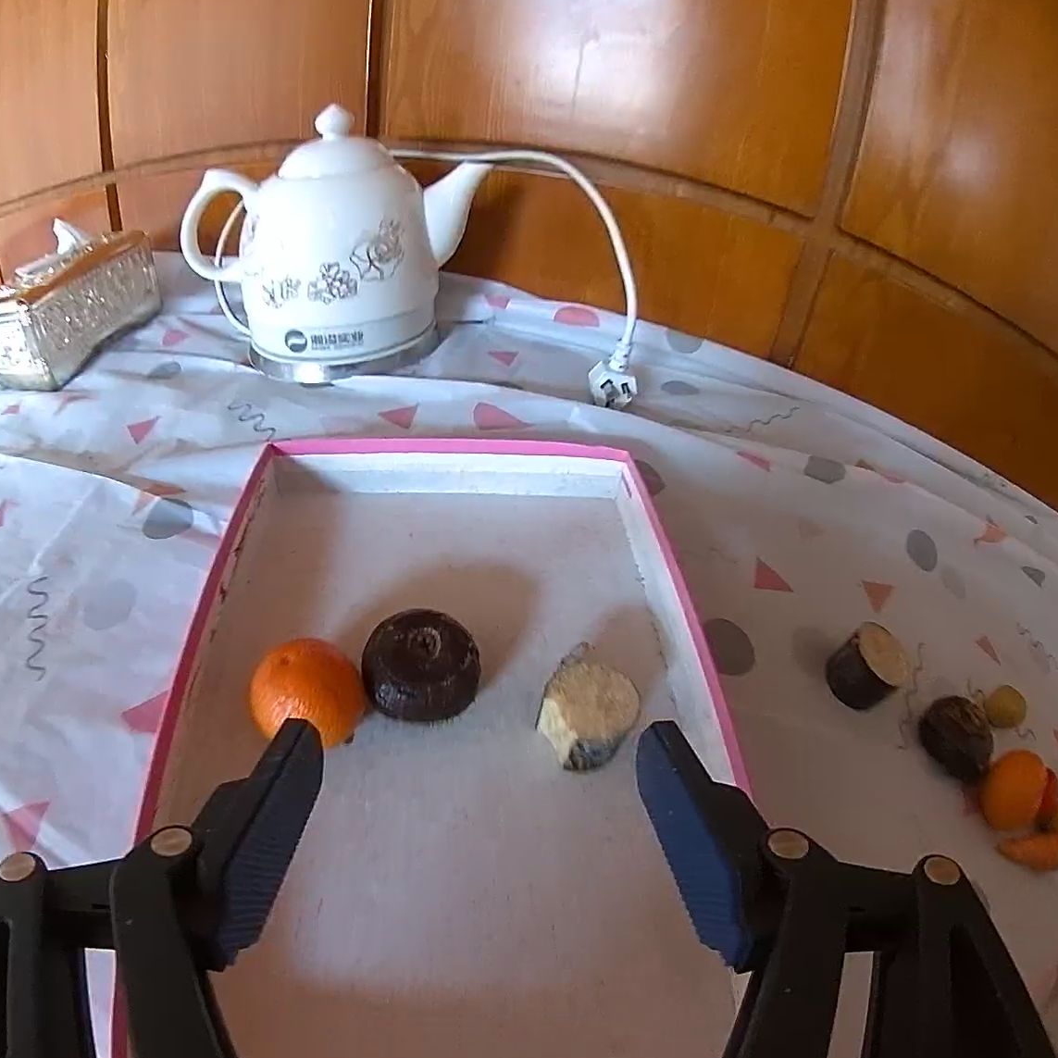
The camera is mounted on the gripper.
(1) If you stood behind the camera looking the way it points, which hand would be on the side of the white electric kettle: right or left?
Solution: left
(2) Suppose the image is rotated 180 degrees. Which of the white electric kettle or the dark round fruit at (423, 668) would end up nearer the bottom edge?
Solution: the white electric kettle
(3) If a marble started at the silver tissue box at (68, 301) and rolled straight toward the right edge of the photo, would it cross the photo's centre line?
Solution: yes
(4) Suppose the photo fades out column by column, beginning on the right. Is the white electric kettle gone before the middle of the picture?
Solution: no
